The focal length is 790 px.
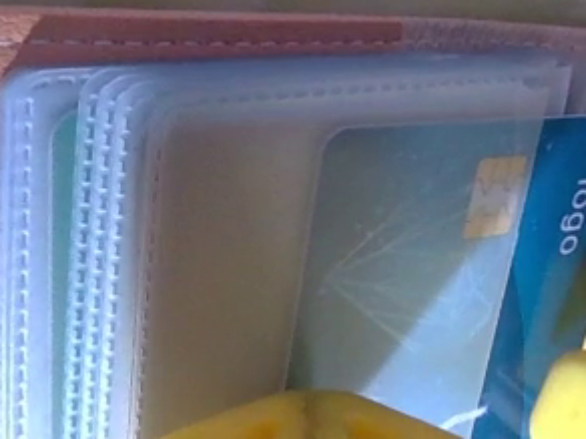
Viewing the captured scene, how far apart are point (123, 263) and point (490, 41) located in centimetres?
5.7

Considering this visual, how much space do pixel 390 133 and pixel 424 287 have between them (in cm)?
2.2

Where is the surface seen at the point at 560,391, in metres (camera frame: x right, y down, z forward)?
(0.036, 0.023, 0.109)

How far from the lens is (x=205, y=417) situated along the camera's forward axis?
0.289 feet

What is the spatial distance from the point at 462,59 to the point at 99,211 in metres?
0.049

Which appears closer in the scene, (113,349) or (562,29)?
(113,349)

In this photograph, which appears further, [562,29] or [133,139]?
[562,29]

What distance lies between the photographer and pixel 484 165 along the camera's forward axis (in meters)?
0.097

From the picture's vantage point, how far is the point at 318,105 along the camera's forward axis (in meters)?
0.080

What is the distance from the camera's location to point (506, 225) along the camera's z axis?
0.337 feet

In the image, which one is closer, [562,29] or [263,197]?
[263,197]

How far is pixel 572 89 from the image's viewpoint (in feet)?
0.358

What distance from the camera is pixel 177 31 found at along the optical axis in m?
0.078

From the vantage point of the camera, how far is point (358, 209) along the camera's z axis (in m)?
0.088

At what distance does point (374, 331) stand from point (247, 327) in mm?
19

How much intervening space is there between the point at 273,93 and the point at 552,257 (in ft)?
0.174

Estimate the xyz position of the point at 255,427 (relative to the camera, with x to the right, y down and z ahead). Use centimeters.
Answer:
(-0.4, 2.1, 8.3)

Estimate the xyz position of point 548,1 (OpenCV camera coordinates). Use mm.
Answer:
(36, -31, 108)

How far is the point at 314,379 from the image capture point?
0.096 m

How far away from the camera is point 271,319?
88 mm

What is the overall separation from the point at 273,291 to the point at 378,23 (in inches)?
1.34
